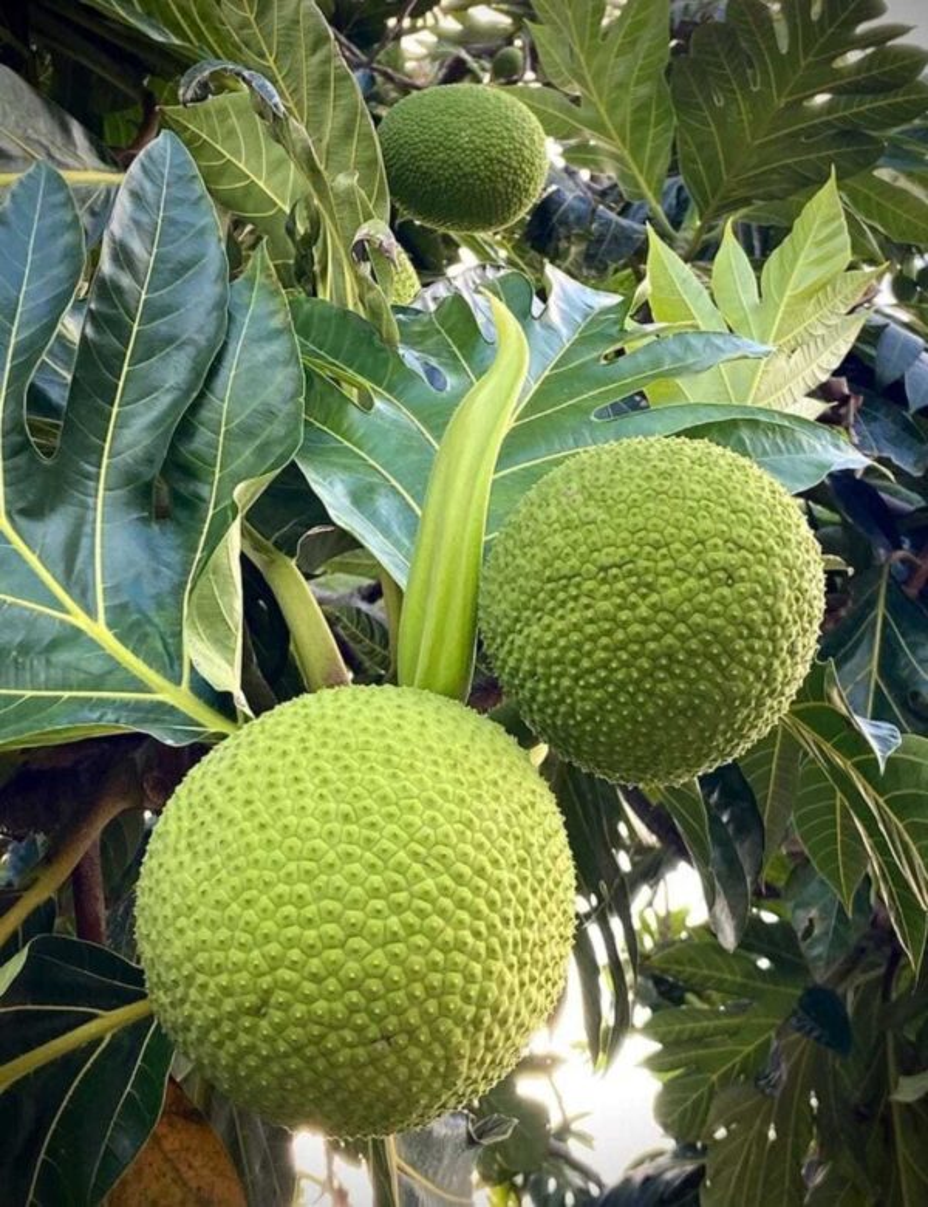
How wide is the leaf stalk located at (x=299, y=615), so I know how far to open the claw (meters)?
Roughly 0.015m.
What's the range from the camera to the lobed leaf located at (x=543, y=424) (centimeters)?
Around 95.7cm.
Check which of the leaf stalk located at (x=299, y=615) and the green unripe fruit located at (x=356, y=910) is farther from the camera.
I'd go with the leaf stalk.
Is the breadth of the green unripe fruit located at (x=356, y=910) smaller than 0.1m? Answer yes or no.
No
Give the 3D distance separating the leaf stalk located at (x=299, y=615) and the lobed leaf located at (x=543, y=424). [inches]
That's roughly 6.5in.
